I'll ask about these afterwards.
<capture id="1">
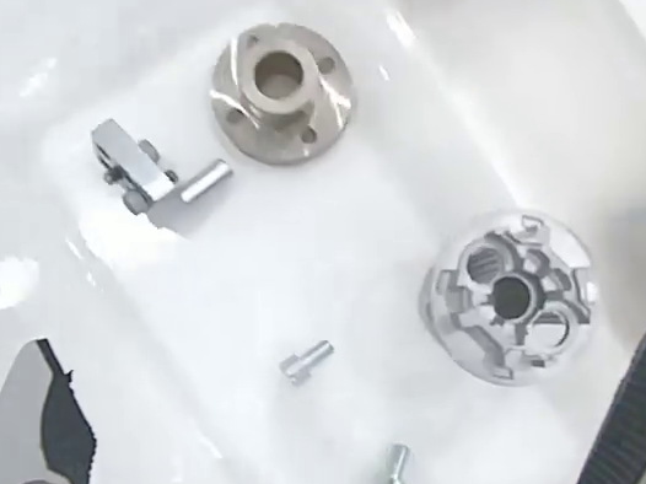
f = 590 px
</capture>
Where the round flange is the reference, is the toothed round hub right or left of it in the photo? Right.
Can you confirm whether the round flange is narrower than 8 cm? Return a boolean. True
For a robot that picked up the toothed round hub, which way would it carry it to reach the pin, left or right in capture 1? Left.
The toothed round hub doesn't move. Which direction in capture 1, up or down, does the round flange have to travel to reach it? Down.
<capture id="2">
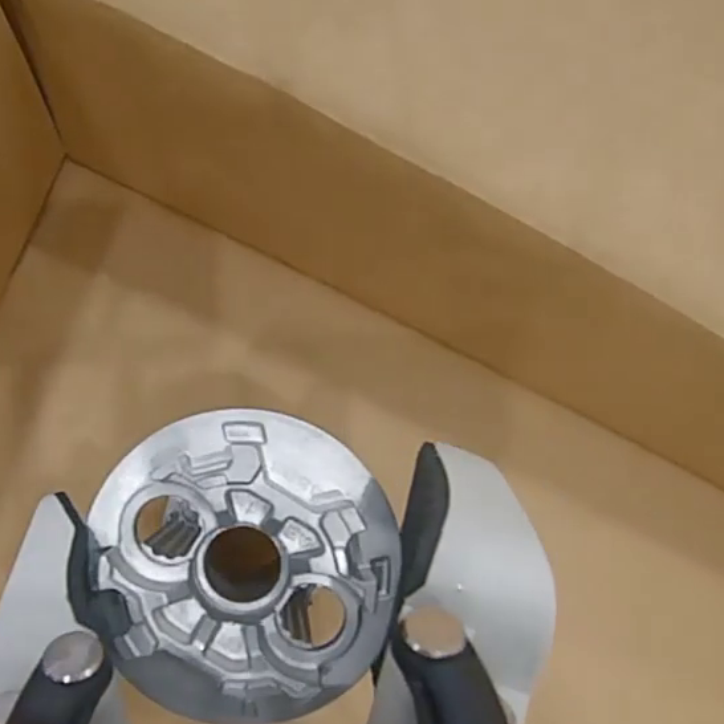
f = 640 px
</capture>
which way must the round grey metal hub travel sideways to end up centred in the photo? Right.
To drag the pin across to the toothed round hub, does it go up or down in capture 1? Down.
